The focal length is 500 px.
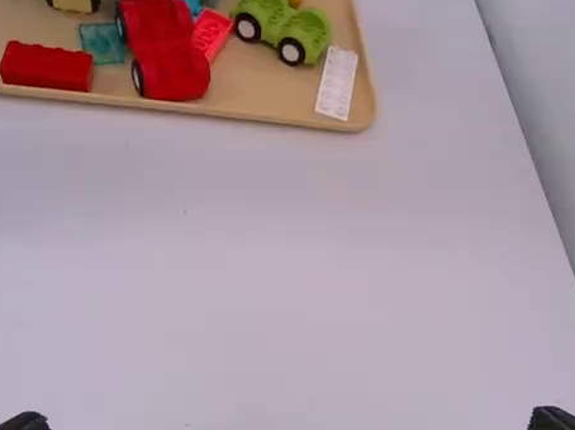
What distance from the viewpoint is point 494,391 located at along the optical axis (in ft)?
1.185

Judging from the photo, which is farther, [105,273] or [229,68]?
[229,68]

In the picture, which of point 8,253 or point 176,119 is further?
point 176,119

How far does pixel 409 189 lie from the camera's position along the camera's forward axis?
1.480 feet

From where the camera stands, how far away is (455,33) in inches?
23.94

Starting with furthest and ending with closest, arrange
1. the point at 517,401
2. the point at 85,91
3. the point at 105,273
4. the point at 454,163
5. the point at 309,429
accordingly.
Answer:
the point at 454,163 → the point at 85,91 → the point at 517,401 → the point at 105,273 → the point at 309,429

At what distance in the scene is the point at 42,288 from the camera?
322 millimetres

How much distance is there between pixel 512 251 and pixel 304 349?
0.223 meters

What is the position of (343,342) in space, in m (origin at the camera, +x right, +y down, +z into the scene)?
(0.041, 0.092, 0.353)

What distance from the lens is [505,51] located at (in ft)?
2.056

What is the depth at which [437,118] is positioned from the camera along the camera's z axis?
51.5 centimetres

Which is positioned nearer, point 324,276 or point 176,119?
point 324,276

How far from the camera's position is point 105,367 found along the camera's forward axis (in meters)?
0.304

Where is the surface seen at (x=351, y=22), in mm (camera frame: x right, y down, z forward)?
(69, -209, 557)

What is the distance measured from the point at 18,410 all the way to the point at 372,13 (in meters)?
0.528

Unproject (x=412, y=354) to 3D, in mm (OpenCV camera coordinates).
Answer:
(92, 104, 361)

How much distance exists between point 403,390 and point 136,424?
182mm

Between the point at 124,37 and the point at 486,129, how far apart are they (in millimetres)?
364

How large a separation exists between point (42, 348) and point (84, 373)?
0.031 meters

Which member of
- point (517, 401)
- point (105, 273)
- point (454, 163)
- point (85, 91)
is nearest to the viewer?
point (105, 273)

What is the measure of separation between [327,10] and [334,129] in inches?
6.91

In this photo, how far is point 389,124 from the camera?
492 millimetres

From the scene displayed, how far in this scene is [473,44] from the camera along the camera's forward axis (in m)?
0.605
